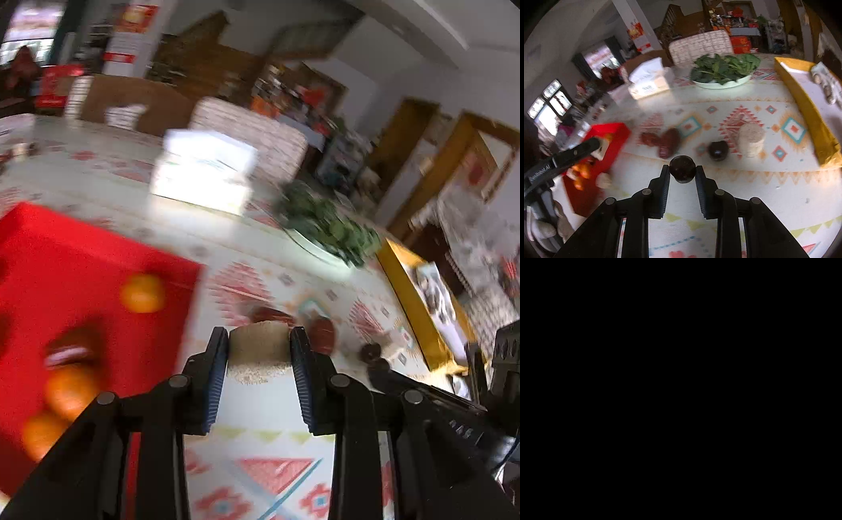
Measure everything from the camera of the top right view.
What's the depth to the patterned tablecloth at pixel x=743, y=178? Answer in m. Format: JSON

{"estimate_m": 0.123}

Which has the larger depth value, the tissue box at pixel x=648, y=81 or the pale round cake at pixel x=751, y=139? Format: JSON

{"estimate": "tissue box"}

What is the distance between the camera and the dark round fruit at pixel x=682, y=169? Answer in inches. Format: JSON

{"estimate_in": 4.3}

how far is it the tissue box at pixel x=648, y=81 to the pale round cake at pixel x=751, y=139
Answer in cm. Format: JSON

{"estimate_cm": 32.7}

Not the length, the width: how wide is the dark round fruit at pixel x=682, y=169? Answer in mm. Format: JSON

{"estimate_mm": 24}

